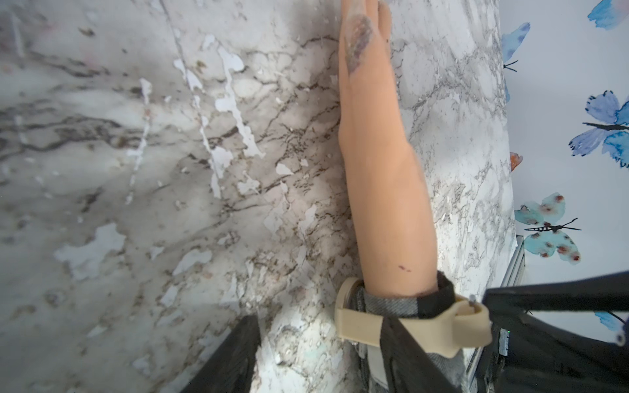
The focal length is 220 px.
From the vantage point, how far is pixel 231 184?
93 mm

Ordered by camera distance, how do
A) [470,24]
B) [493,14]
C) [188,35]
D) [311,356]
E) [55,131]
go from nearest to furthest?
[55,131] → [188,35] → [311,356] → [470,24] → [493,14]

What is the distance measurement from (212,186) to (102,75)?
4.5 centimetres

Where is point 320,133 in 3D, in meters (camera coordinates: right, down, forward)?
(0.002, -0.036, 0.126)

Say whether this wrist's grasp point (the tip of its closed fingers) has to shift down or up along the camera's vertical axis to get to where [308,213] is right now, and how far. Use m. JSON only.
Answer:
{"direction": "up", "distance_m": 0.044}

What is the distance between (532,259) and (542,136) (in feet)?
0.909

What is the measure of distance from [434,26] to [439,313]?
0.258 m

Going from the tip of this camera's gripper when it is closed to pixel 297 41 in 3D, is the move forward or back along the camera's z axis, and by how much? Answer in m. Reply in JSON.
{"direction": "forward", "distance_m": 0.021}

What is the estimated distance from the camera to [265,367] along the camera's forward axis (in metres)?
0.102

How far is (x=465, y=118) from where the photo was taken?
0.932 feet

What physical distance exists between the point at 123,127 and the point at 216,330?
0.252ft

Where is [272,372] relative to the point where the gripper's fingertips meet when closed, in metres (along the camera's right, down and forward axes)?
(-0.021, 0.026, 0.009)

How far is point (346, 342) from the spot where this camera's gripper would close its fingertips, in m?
0.056

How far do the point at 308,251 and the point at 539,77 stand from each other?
60.9 centimetres

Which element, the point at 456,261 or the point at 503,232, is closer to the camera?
the point at 456,261

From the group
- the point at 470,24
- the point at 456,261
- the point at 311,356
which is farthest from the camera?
the point at 470,24

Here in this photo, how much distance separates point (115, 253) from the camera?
0.070 m

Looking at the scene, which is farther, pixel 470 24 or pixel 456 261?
pixel 470 24

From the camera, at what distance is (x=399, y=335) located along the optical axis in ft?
0.257

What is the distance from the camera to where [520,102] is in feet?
1.545

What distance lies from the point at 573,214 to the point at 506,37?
1.226ft

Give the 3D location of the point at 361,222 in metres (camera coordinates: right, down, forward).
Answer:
(0.022, 0.010, 0.108)

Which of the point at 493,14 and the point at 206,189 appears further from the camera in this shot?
the point at 493,14

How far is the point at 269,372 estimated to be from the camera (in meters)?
0.103

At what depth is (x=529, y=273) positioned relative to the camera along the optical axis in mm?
546

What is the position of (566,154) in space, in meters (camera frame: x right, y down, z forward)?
(0.506, -0.088, 0.446)

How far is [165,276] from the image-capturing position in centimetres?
7.8
